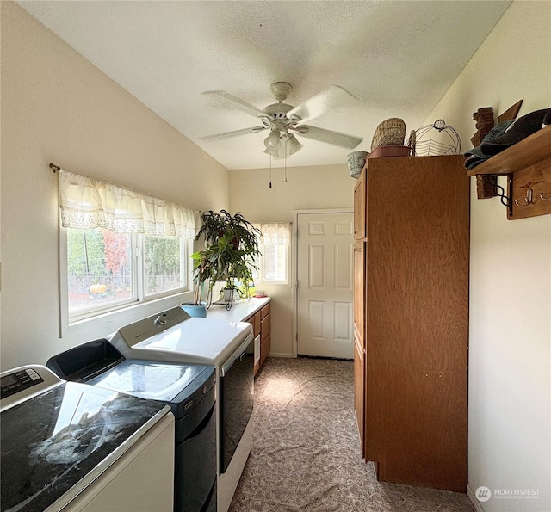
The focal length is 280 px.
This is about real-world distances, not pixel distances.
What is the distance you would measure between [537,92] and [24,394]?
7.52 ft

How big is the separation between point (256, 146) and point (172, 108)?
104cm

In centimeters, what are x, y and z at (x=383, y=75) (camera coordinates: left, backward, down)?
(-69, -177, -116)

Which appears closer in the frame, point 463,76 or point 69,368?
point 69,368

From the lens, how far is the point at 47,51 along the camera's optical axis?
4.56ft

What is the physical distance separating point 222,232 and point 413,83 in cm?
218

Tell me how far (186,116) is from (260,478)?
2723 millimetres

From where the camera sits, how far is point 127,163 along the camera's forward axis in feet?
6.39

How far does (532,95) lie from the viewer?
1.13 metres

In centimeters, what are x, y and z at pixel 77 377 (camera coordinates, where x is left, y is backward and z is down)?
(91, -127, 56)

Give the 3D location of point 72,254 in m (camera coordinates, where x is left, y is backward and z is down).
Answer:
(1.18, -1.61, -0.01)

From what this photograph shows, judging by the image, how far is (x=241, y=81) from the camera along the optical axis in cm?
182

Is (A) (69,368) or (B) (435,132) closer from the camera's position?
(A) (69,368)

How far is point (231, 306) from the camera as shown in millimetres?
3025

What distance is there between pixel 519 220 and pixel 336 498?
5.88 feet

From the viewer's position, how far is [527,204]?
1.11 meters

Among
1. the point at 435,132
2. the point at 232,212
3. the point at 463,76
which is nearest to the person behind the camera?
the point at 463,76

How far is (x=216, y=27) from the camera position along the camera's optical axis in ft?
4.55

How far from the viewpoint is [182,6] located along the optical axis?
1272 mm

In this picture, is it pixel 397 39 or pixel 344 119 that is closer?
pixel 397 39

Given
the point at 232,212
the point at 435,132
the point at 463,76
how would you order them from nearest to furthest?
the point at 463,76, the point at 435,132, the point at 232,212

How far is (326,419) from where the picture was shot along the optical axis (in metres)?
2.38

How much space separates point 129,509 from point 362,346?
57.0 inches
